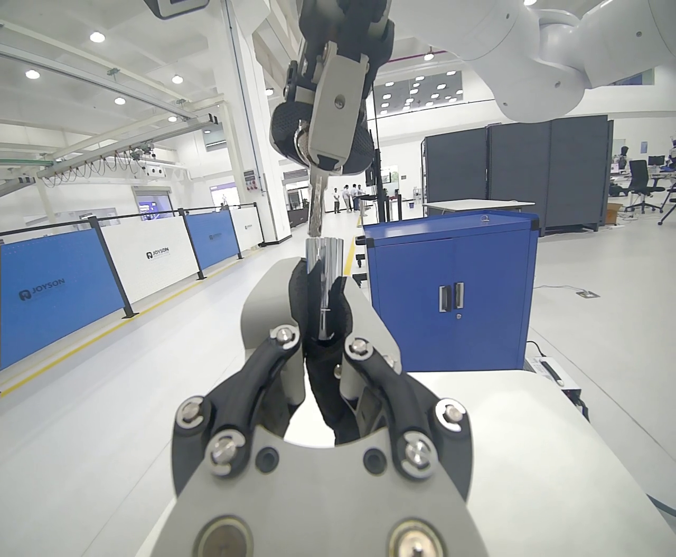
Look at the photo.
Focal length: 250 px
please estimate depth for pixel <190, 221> I'd estimate 4050 mm.
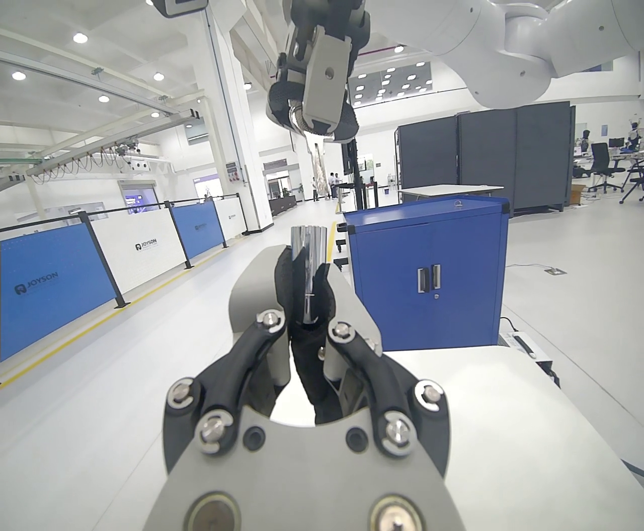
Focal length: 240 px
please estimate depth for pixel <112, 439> I'd estimate 1117 mm.
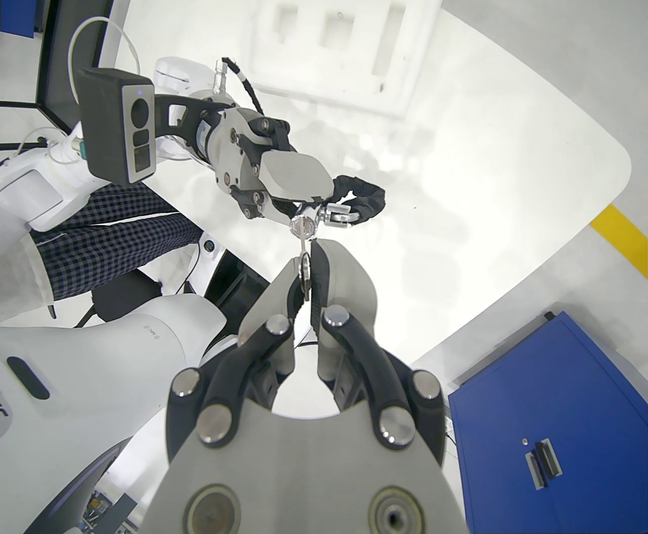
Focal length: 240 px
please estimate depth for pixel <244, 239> I'd estimate 590 mm.
